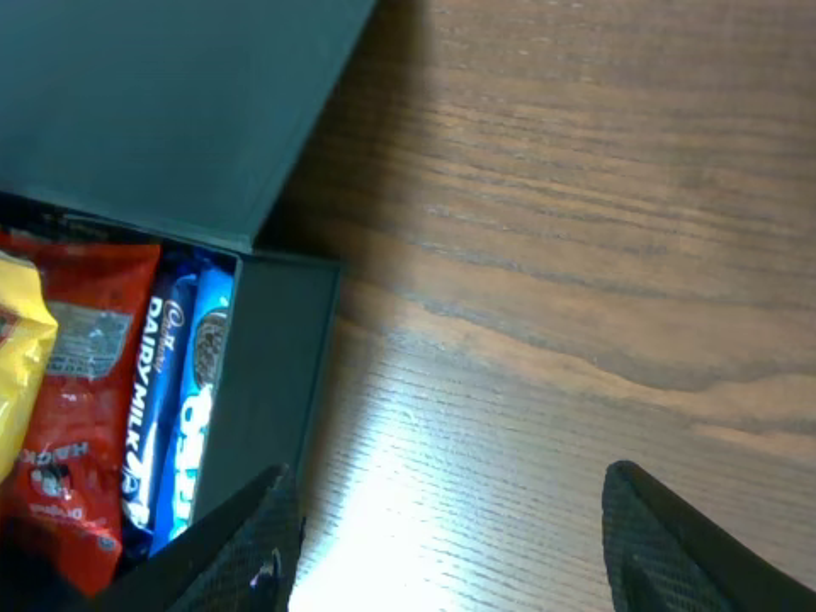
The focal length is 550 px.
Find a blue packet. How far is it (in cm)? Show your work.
Location: (167, 325)
Edge pixels: (131, 556), (176, 262)
Apparent size = √((176 − 131)² + (556 − 262)²) = 297 px
Actual size ≈ 14.2 cm
Depth = focal length × actual size ÷ apparent size = 550 × 14.2 ÷ 297 = 26.3 cm
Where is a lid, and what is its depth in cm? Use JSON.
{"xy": [118, 109], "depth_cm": 21.7}
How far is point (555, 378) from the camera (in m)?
0.24
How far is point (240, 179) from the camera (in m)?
0.19
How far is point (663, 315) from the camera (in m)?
0.23
